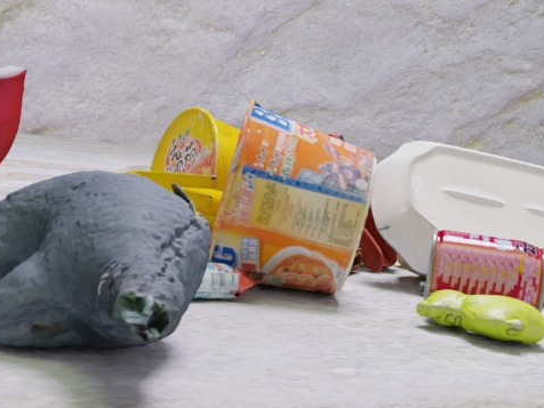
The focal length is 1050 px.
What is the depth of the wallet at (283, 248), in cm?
98.2
